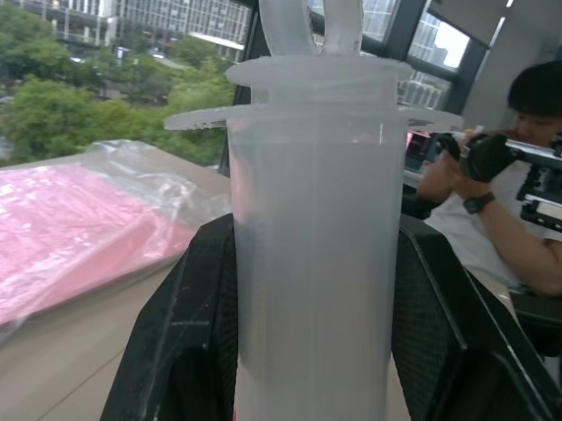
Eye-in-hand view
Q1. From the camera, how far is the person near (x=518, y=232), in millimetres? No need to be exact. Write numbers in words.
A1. eight hundred eighty-four millimetres

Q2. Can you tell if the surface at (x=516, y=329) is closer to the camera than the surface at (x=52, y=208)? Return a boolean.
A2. true

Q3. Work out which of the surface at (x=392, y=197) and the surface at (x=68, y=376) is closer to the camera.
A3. the surface at (x=392, y=197)

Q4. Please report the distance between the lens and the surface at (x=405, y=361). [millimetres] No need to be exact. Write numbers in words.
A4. seventy-seven millimetres

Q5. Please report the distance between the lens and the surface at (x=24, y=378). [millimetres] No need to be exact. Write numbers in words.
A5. two hundred fifty-nine millimetres

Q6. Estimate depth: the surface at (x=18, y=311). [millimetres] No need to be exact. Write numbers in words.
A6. two hundred eighty-five millimetres

